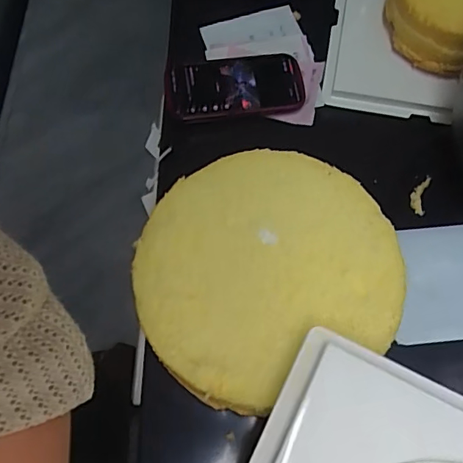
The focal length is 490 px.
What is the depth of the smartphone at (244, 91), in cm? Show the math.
Opposite edges: (165, 95), (304, 82)
Actual span across the line of sight ≈ 17.1 cm
Apparent span = √((304 - 165)² + (95 - 82)²) = 140 px
Depth = focal length · actual span / apparent span = 490 · 17.1 / 140 = 59.9 cm
